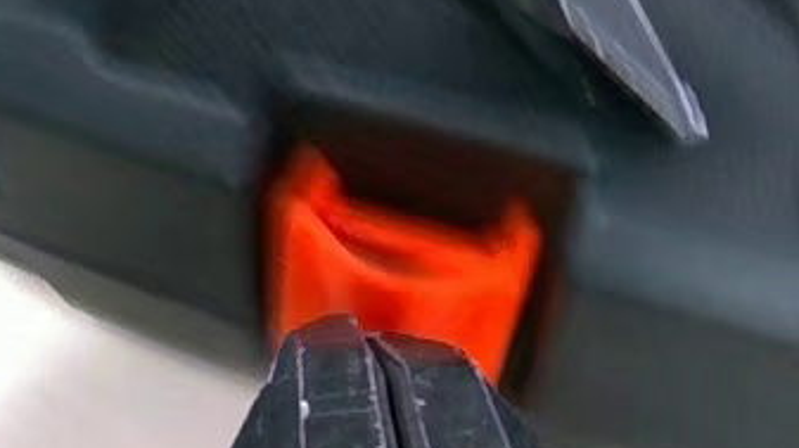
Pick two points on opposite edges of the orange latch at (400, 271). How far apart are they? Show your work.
Real size ≈ 3.0 cm
Opposite edges: (267, 238), (524, 303)
Size in pixels = sqrt((524 - 267)^2 + (303 - 238)^2) = 265 px
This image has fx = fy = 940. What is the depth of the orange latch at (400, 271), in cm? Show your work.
Depth = focal length * real size / size in pixels = 940 * 3.0 / 265 = 10.6 cm
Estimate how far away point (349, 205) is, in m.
0.105
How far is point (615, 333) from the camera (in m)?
0.096
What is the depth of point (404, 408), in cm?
7.8
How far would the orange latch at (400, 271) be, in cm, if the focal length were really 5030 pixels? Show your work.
Depth = focal length * real size / size in pixels = 5030 * 3.0 / 265 = 56.9 cm
